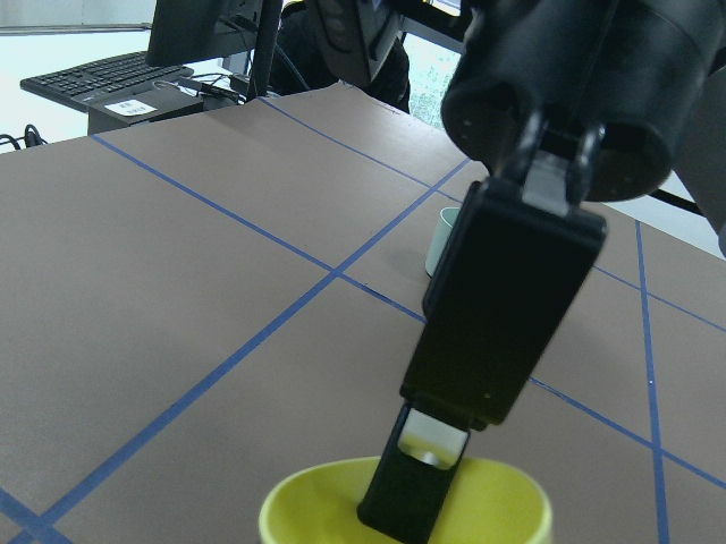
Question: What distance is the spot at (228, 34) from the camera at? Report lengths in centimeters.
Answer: 107.1 cm.

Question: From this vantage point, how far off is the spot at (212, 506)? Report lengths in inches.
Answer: 14.0 in.

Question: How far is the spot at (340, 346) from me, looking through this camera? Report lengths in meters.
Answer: 0.530 m.

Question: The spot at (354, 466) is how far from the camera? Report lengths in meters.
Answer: 0.166 m.

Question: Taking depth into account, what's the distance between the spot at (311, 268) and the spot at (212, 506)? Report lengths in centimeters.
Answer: 32.0 cm.

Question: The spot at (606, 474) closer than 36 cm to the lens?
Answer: No.

